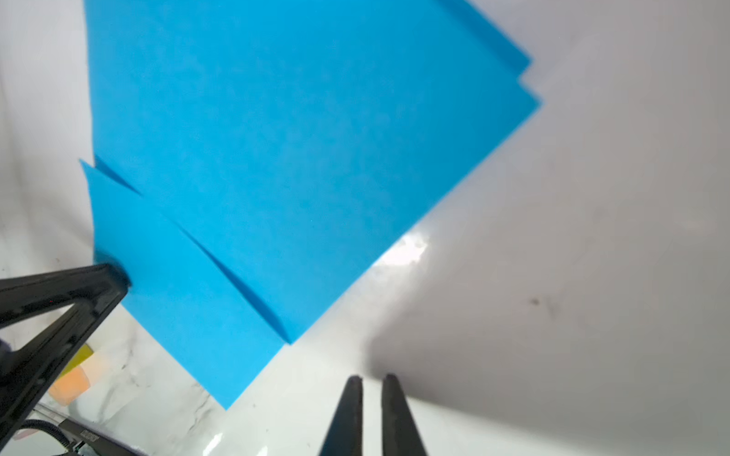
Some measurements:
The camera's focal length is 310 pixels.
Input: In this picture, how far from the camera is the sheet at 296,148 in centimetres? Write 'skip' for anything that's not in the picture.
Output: approximately 7.3 centimeters
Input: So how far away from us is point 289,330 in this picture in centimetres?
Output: approximately 11.1 centimeters
